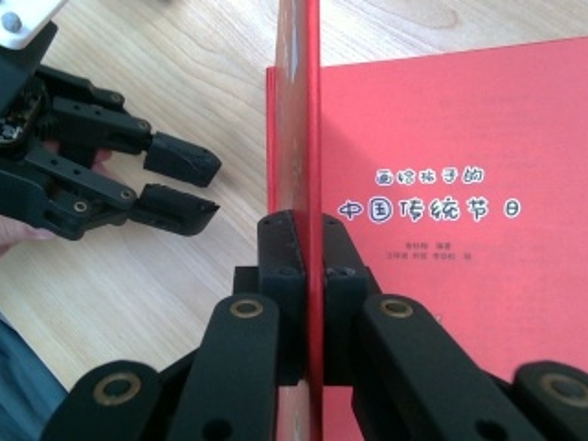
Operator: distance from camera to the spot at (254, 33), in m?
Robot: 0.250 meters.
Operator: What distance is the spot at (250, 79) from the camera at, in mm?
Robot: 251 millimeters.
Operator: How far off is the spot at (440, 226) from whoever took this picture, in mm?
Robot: 221 millimeters.
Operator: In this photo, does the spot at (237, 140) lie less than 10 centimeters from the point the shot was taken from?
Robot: No.
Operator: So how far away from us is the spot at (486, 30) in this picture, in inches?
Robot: 8.8 inches.
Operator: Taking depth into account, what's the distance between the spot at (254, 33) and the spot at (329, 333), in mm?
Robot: 222 millimeters.
